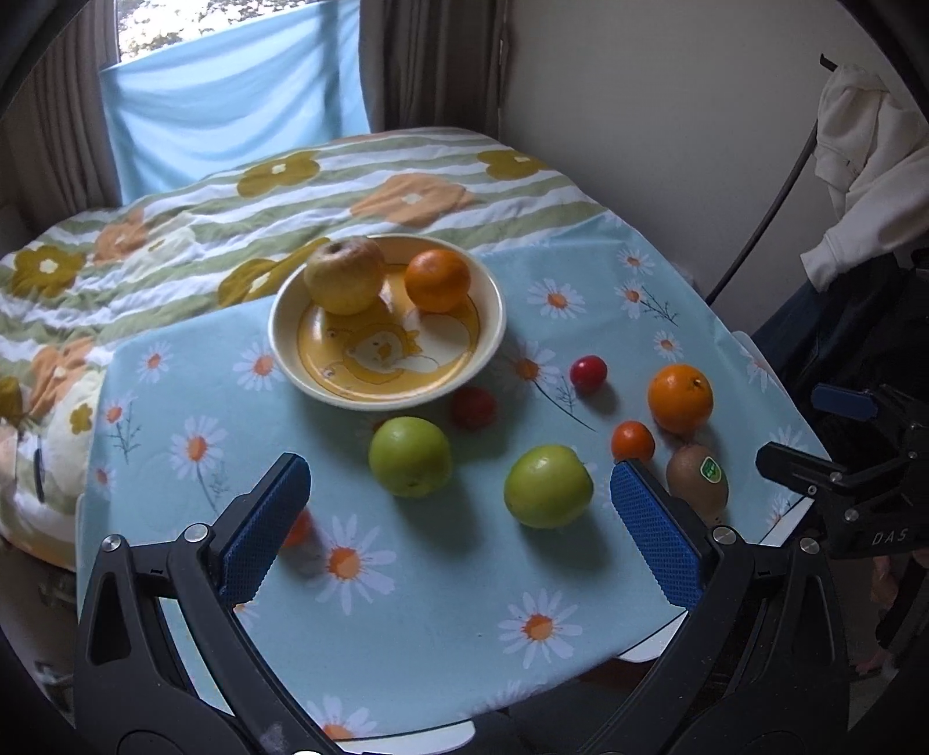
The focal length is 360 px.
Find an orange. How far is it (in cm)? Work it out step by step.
Position in the image: (436, 279)
Opposite edges: (404, 281), (470, 281)
Size in pixels = 470 − 404 = 66 px
Real size ≈ 5.6 cm
Depth = focal length × real size ÷ size in pixels = 360 × 5.6 ÷ 66 = 30.5 cm
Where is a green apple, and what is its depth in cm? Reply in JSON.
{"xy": [546, 488], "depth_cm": 19.1}
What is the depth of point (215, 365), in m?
0.275
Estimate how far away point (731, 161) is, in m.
0.560
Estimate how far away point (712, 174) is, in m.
0.622
